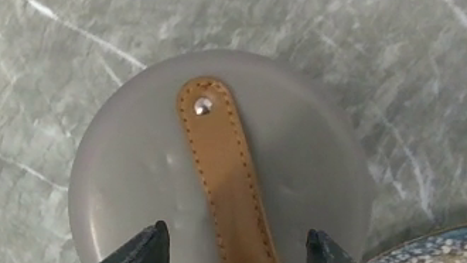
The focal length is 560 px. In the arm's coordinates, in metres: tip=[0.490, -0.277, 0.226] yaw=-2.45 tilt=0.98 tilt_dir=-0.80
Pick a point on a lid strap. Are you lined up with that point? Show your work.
Lid strap: at (222, 185)
Going straight down, the gripper lands at: (249, 238)
Gap right in the image ≈ -0.009 m
Gap up in the image ≈ 0.016 m
Image right, in the arm's axes = (cos(yaw), sin(yaw)) = (cos(-2.45), sin(-2.45)) = (-0.770, -0.638)
Image up, in the arm's axes = (-sin(yaw), cos(yaw)) = (0.638, -0.770)
Move = gap right * image right + gap up * image up = -0.009 * (-0.770, -0.638) + 0.016 * (0.638, -0.770) = (0.017, -0.007) m
Goal = tip + move = (0.490, -0.277) + (0.017, -0.007) = (0.507, -0.284) m
Distance to move = sqrt(0.017^2 + (-0.007)^2) = 0.018 m
Lined up (within 0.02 m)? 0.018 < 0.02, so yes
